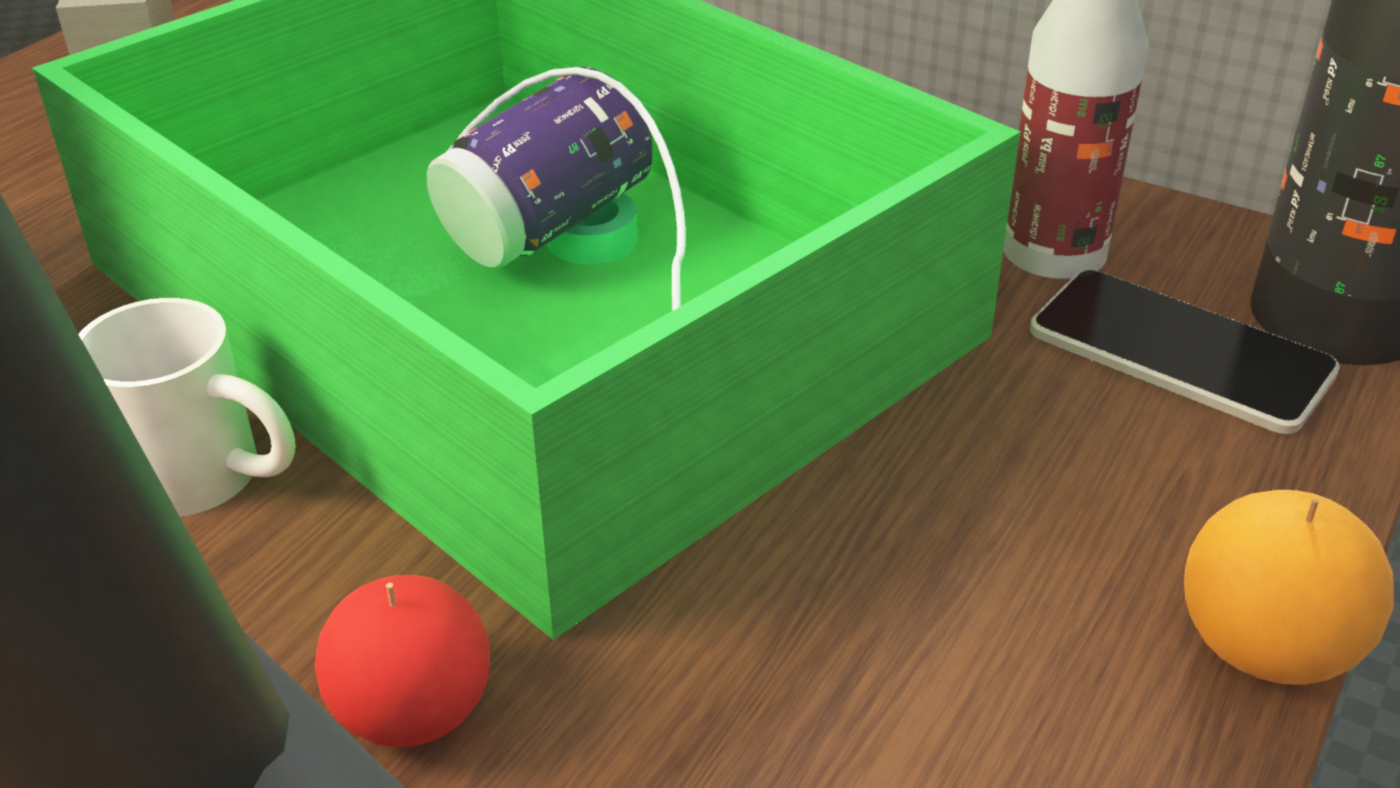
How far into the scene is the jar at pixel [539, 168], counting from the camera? 0.766 m
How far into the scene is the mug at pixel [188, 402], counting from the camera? 0.643 m
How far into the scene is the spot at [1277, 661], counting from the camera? 0.562 m
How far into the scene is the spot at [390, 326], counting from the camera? 0.593 m
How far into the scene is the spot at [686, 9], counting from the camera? 0.821 m
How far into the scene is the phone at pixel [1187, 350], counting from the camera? 0.756 m
